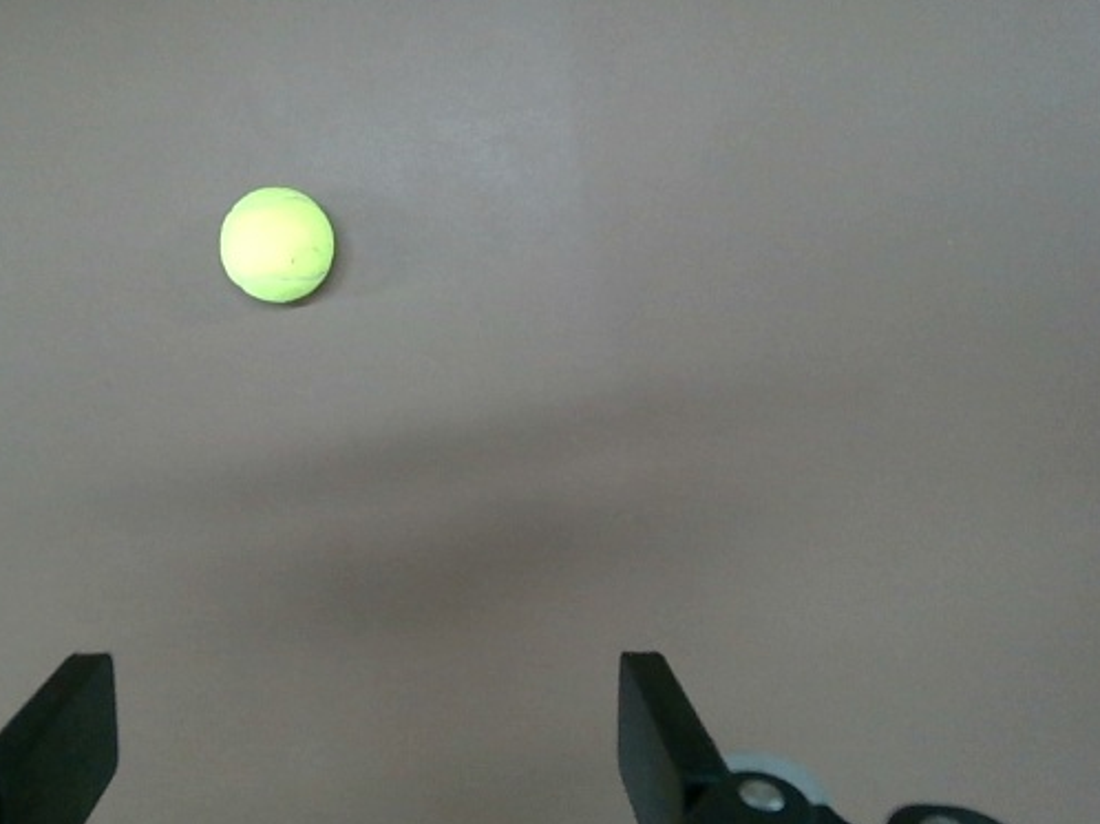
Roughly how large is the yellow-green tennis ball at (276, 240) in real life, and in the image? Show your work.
True size ≈ 7.0 cm
Edge pixels: (276, 188), (276, 301)
Size in pixels = 301 - 188 = 113 px
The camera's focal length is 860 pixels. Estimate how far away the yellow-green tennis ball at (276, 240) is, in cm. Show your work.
Distance = focal length × true size / size in pixels = 860 × 7.0 / 113 = 53.3 cm
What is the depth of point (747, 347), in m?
0.56
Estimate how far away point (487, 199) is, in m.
0.56
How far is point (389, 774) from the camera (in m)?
0.59
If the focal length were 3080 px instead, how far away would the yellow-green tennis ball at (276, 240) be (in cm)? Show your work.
Distance = focal length × true size / size in pixels = 3080 × 7.0 / 113 = 190.8 cm
